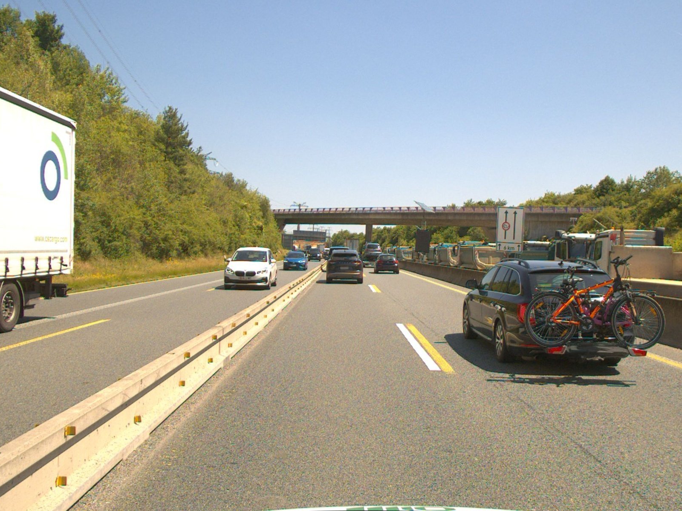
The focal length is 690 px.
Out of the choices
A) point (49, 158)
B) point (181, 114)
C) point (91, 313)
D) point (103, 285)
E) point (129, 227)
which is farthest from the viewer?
point (181, 114)

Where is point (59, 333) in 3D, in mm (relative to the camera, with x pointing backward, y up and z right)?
(-12324, -1317, -4955)

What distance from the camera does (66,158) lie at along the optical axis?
14.5 meters

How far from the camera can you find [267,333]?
1280cm

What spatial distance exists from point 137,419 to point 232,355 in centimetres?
433

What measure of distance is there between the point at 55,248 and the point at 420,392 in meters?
9.47

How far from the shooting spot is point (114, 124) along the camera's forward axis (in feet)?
160

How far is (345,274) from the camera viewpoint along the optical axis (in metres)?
33.1

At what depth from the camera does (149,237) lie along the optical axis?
4477 centimetres

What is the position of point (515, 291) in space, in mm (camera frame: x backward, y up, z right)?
(-8647, -430, 2209)

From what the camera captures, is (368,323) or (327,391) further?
(368,323)

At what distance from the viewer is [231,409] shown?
6855mm

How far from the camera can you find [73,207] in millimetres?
14926

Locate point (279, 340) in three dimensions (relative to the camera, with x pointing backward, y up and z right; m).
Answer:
(-11.86, -1.40, -1.05)

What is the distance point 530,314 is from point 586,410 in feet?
5.05

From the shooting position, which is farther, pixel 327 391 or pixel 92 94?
pixel 92 94

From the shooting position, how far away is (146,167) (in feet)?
168

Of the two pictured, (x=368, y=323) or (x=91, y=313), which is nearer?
(x=368, y=323)

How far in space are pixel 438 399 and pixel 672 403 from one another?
97.1 inches

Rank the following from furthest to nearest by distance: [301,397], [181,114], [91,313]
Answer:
[181,114], [91,313], [301,397]

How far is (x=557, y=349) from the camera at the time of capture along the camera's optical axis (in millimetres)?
8050

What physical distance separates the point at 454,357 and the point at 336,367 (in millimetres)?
1995

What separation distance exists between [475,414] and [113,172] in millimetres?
45079
